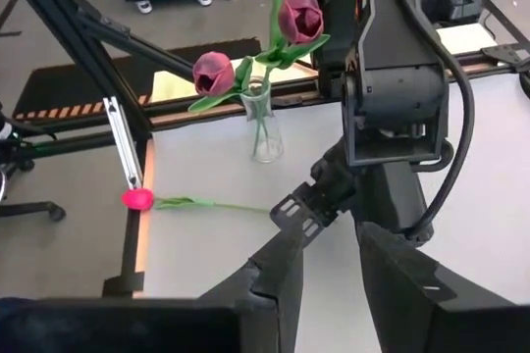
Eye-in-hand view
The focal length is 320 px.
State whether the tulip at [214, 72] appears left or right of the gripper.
left
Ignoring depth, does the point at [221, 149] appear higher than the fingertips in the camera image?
yes
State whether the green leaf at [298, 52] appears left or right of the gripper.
left
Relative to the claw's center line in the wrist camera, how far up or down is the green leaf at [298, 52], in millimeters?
62 mm up
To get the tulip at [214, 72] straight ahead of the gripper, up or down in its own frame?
up
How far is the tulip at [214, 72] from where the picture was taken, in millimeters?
about 243 mm
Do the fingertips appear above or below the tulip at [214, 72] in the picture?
below
